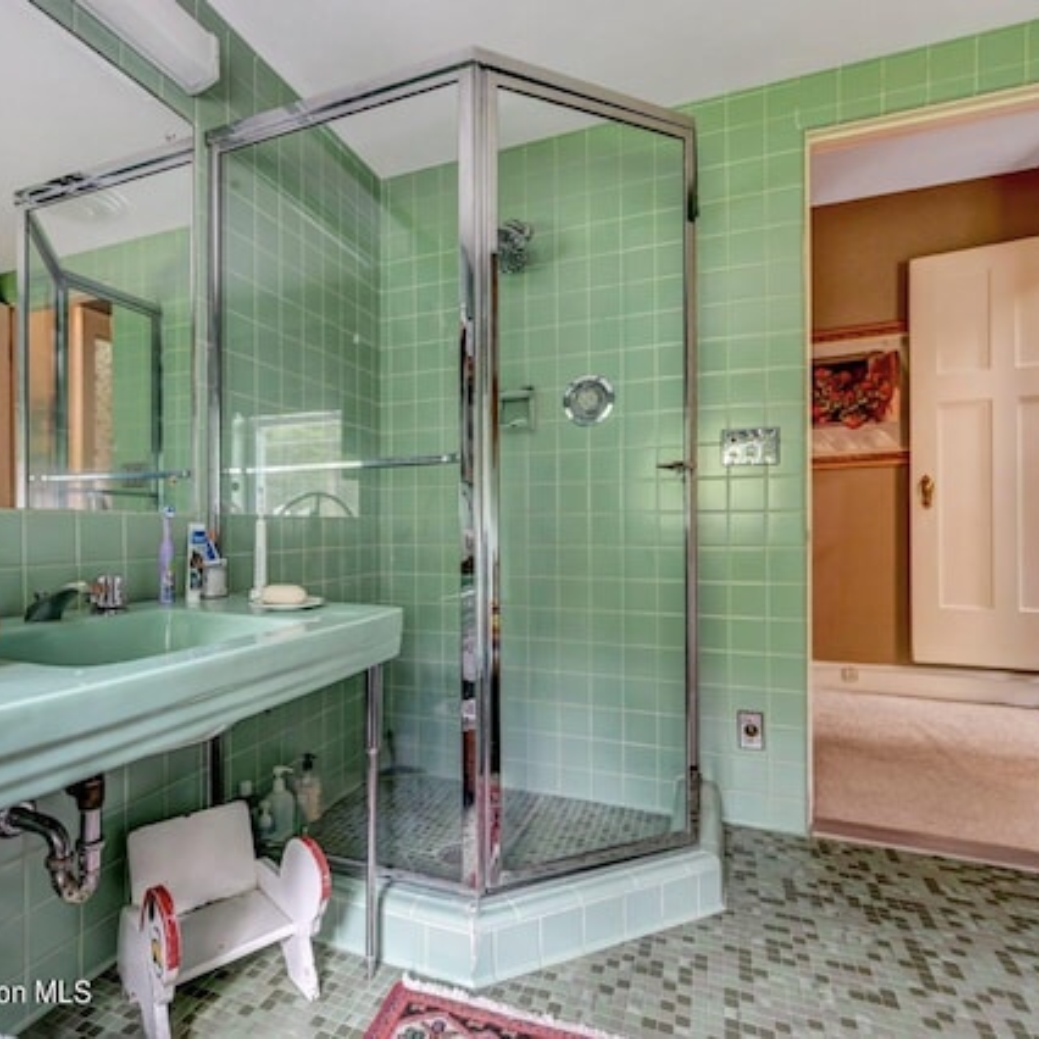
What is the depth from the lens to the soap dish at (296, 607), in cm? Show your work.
Opposite edges: (253, 608), (325, 601)
Actual size across the view: about 14.2 cm
Size in pixels = sqrt((325 - 253)^2 + (608 - 601)^2) = 72 px
Focal length: about 630 px
Depth = focal length * actual size / size in pixels = 630 * 14.2 / 72 = 124.2 cm
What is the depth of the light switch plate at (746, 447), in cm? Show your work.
Opposite edges: (719, 448), (781, 446)
Actual size across the view: about 19.3 cm
Size in pixels = sqrt((781 - 719)^2 + (448 - 446)^2) = 62 px
Depth = focal length * actual size / size in pixels = 630 * 19.3 / 62 = 196.1 cm
